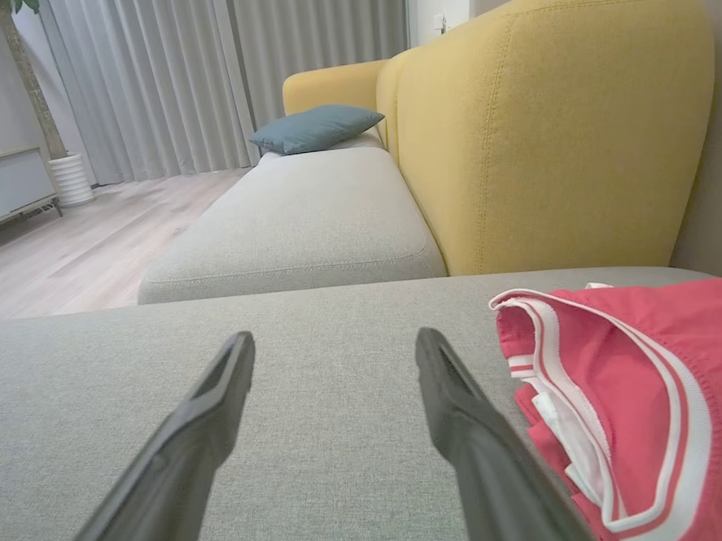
Is point (89, 290) located more distant from the camera compared to point (272, 189)?
Yes.

Along the viewing direction, how far away is point (225, 115)?
3.626 m.

From where this photo was taken, how far away is point (426, 538)?
0.205 m.

Say the depth of point (310, 483).
0.236 m.

